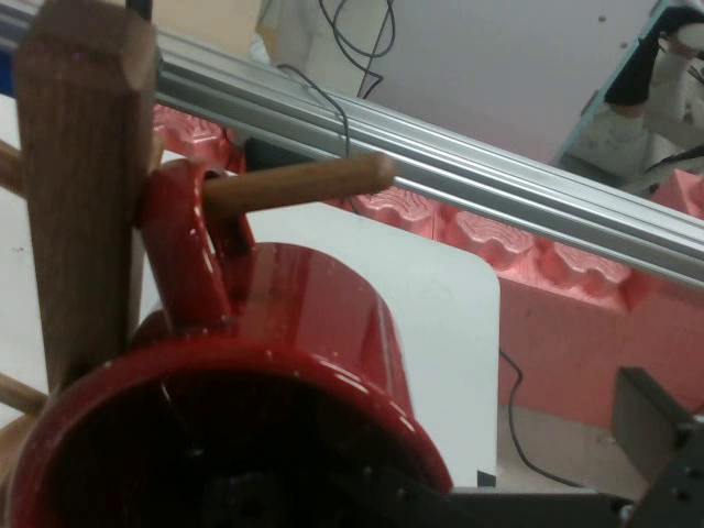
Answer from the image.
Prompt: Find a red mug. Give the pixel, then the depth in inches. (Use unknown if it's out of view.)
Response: [276, 364], 5.0 inches

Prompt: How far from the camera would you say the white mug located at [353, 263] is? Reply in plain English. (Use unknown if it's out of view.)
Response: unknown

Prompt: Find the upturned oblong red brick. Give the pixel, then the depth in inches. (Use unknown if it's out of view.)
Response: unknown

